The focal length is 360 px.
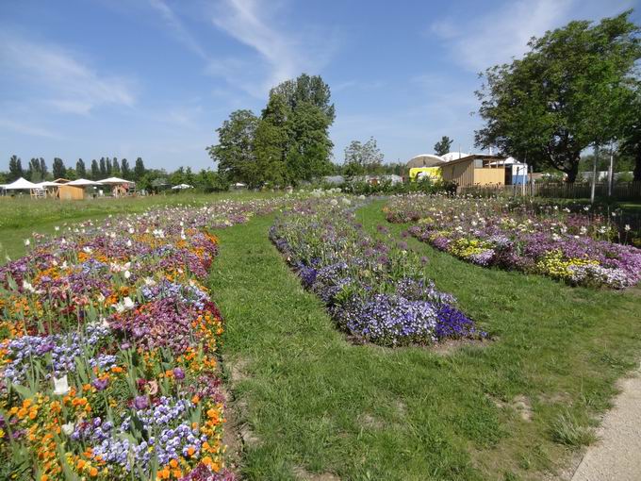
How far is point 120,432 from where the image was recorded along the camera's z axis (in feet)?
7.67

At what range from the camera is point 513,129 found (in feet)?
78.6

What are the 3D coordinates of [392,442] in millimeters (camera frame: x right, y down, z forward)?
(534, 1496, 2695)

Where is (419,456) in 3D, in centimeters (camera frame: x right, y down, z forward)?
(69, 153, 257)

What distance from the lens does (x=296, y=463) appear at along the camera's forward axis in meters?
2.55

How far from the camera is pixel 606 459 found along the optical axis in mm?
2543

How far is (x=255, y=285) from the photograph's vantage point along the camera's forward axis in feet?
20.6

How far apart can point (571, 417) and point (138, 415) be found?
3264mm

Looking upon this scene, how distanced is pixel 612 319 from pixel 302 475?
4702 millimetres

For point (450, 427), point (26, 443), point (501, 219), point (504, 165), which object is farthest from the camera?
point (504, 165)

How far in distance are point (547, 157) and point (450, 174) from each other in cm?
768

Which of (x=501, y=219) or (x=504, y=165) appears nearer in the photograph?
(x=501, y=219)

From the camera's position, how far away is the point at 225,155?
37188 millimetres

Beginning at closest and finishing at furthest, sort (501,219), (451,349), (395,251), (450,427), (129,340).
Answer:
1. (450,427)
2. (129,340)
3. (451,349)
4. (395,251)
5. (501,219)

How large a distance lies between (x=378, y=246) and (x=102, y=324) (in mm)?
5090

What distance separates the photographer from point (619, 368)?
12.0ft

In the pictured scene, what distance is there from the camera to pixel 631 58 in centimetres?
2322

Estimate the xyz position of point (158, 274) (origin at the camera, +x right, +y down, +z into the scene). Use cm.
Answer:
(-217, 46, 490)

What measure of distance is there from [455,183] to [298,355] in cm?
2759

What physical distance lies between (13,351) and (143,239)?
512cm

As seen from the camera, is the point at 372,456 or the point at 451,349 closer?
the point at 372,456

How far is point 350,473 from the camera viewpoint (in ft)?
8.02

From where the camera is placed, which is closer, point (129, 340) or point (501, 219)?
point (129, 340)
